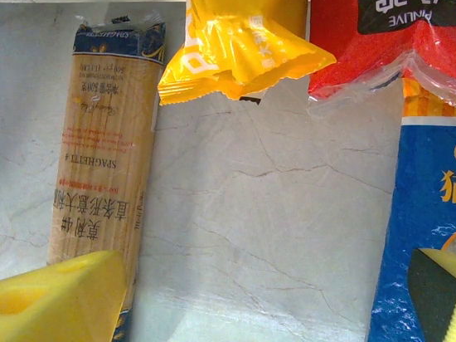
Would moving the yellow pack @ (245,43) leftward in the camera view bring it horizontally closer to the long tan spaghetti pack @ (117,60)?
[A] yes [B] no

A

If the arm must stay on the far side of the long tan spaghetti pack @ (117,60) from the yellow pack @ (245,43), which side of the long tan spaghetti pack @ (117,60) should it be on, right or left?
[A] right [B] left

B

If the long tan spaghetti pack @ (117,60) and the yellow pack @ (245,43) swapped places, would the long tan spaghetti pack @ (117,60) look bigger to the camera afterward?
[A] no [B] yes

B

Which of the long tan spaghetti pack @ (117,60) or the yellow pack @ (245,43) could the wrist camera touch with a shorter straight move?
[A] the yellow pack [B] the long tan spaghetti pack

A

